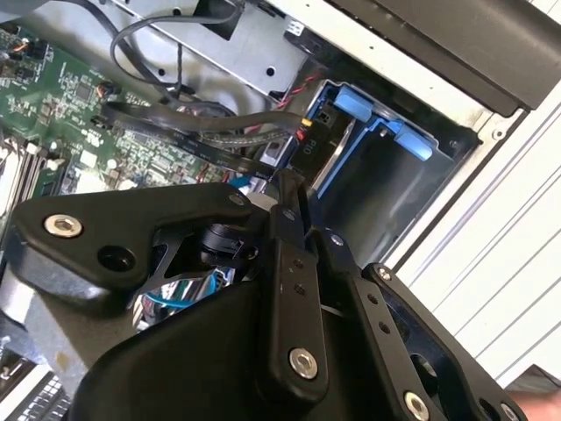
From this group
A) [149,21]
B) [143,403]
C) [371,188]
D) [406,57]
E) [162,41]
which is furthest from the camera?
[162,41]

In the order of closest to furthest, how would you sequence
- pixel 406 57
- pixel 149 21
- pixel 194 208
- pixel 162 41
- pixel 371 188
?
pixel 194 208 < pixel 406 57 < pixel 149 21 < pixel 371 188 < pixel 162 41

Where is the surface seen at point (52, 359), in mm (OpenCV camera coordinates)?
(-43, 28, 65)

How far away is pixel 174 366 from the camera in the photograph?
0.201 feet

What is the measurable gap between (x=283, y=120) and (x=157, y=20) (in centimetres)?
10.3

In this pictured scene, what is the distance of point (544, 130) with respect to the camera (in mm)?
292

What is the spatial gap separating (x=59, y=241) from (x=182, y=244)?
0.132ft

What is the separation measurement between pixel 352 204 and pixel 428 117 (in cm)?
12.2

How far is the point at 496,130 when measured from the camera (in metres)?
0.137

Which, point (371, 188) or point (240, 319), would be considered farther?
point (371, 188)

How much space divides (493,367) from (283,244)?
406mm

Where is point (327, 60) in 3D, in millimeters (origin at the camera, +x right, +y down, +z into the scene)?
(21, -66, 153)

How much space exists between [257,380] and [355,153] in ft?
0.864

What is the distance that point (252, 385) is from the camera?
0.065 meters

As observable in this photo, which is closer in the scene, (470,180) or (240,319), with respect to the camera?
(240,319)

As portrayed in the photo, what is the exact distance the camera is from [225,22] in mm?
192

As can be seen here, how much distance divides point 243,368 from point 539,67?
0.147m

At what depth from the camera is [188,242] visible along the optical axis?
0.344ft

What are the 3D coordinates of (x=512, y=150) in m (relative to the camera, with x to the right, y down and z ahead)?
(0.204, -0.051, 0.300)

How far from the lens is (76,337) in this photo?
2.47 inches

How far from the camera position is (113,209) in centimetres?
8.2

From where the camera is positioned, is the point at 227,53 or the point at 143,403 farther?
the point at 227,53

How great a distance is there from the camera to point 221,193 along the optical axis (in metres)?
0.112
